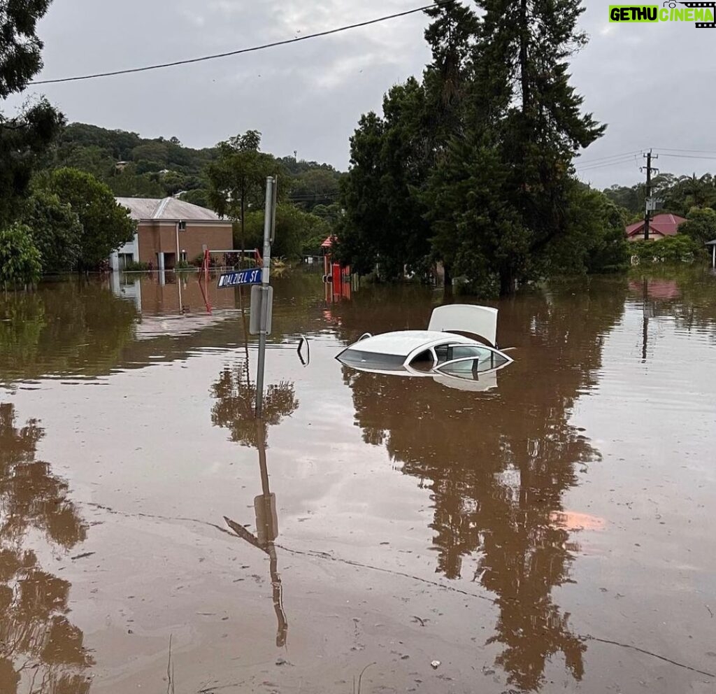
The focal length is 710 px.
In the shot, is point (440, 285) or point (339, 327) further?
point (440, 285)

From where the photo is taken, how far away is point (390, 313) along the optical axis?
2505cm

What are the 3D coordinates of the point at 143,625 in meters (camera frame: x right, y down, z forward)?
(-1.36, 1.77, 4.54)

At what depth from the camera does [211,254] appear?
70.1m

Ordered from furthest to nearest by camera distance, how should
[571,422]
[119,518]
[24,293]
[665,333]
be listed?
1. [24,293]
2. [665,333]
3. [571,422]
4. [119,518]

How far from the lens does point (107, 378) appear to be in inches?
510

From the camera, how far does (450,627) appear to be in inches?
178

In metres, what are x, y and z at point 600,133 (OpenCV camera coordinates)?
(9.62, -8.48, 28.36)

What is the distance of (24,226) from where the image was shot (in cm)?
3906

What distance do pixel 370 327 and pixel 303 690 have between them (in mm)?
17374

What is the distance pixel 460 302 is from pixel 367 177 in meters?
12.0

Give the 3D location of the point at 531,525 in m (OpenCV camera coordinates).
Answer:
(1.52, 1.56, 6.26)

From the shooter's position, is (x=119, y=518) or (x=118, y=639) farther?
(x=119, y=518)

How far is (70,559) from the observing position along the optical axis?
5500 millimetres

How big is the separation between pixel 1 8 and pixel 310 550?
10345mm

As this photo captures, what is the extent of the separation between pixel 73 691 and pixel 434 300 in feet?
88.1

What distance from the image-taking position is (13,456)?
8.16 m

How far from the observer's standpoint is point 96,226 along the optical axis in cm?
5112

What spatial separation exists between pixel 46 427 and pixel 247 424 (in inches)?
103

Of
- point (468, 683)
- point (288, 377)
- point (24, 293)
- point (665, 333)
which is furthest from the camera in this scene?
point (24, 293)

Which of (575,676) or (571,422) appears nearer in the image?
(575,676)

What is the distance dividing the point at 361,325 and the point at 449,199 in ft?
31.9

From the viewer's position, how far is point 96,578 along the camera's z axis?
5.17m
